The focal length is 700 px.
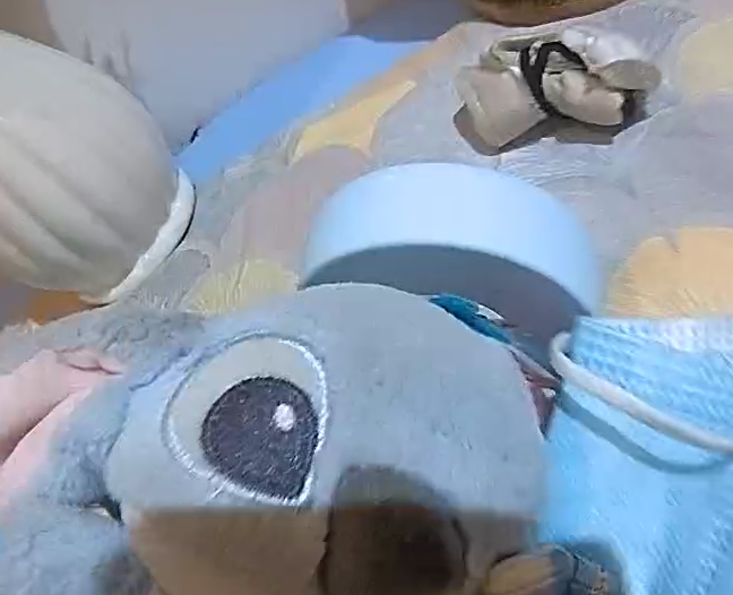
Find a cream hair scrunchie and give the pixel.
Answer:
(557, 84)

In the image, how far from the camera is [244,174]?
28.6 centimetres

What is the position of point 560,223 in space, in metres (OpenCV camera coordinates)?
(0.039, -0.016, 0.137)

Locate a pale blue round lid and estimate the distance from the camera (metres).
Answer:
[455, 231], 0.128 metres

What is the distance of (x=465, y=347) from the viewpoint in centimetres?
10.6

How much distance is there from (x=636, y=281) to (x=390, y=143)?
10.4 centimetres

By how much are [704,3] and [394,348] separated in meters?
0.20

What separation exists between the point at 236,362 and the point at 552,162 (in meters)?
0.14

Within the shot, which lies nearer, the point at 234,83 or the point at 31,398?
the point at 31,398

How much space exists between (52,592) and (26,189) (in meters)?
0.18

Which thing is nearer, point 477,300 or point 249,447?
point 249,447

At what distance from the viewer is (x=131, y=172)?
10.16 inches

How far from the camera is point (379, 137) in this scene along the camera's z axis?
0.25 metres

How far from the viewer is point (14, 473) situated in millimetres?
101

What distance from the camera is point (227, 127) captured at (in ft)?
1.07

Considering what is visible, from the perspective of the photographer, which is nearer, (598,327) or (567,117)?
(598,327)

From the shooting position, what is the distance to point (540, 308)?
13.1 cm

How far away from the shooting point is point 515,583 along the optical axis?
0.09 m

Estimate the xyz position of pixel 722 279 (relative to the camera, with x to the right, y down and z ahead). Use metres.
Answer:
(0.089, -0.007, 0.159)
